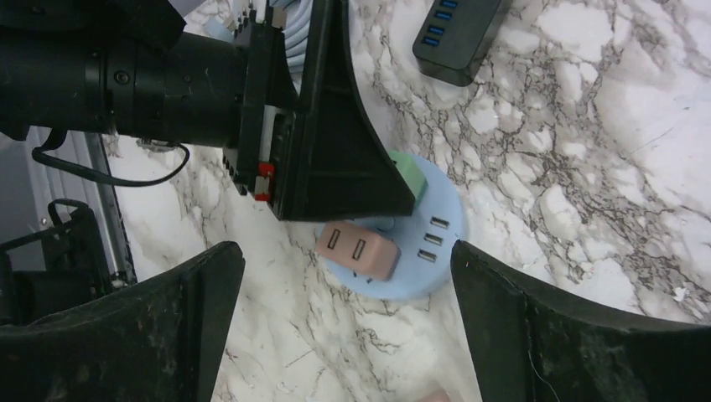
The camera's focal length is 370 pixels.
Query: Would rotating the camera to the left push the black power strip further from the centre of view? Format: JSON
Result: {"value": "yes"}
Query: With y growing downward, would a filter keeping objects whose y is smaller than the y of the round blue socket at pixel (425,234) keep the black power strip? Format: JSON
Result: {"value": "yes"}
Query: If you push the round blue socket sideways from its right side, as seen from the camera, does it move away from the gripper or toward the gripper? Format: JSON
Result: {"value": "toward the gripper"}
